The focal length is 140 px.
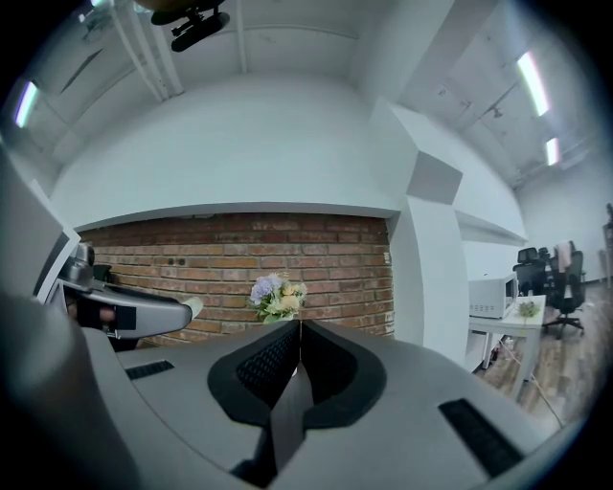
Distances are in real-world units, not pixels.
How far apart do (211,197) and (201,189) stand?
7.7cm

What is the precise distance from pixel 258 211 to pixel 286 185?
173mm

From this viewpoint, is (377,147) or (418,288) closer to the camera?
(418,288)

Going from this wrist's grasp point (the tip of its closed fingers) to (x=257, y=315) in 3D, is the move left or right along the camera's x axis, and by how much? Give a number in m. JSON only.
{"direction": "left", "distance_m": 0.188}

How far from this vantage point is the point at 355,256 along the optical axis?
2.254 feet

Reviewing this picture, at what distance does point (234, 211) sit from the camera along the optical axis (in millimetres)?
596

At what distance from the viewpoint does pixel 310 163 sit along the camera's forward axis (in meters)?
0.61

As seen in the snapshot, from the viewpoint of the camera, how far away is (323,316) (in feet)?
2.00

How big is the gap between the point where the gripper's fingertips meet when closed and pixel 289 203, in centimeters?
52.1

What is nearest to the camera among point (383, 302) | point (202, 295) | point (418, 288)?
point (418, 288)

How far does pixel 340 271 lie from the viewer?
66.4 cm

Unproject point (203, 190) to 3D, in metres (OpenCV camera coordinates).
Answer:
(-0.425, -0.248, 0.531)

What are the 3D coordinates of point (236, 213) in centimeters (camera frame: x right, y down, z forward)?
(-32.4, -16.9, 66.4)

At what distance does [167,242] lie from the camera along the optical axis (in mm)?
591

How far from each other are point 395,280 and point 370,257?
0.600 feet

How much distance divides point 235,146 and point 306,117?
46.8 centimetres

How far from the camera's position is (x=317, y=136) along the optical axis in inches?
26.20

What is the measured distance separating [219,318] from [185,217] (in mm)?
535

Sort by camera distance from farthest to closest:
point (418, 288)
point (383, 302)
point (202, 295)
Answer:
1. point (383, 302)
2. point (202, 295)
3. point (418, 288)

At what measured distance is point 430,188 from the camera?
55.6 centimetres

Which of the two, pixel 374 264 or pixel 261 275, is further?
pixel 374 264

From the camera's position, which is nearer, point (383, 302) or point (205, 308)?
point (205, 308)

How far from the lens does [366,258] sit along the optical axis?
27.21 inches

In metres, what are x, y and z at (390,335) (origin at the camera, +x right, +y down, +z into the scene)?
(0.455, 0.452, 0.618)

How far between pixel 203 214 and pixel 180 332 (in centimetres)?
59.3

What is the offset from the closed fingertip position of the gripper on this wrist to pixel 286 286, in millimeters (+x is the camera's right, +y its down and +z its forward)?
(-50, 88, 414)

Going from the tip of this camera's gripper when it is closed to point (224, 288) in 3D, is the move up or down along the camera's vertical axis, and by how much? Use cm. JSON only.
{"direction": "down", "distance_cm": 12.6}
